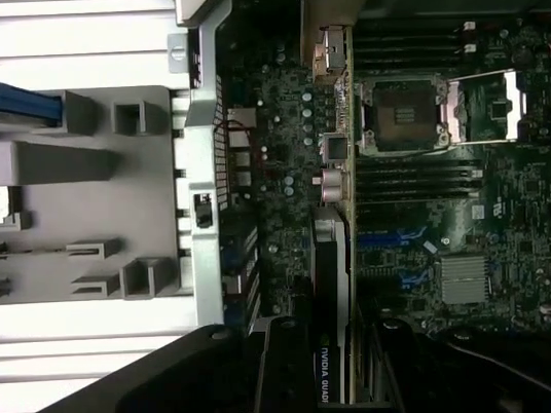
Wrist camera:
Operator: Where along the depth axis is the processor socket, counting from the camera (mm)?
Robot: 382
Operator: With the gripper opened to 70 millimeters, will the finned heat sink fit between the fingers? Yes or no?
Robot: yes
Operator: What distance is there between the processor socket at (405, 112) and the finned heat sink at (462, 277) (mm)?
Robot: 166
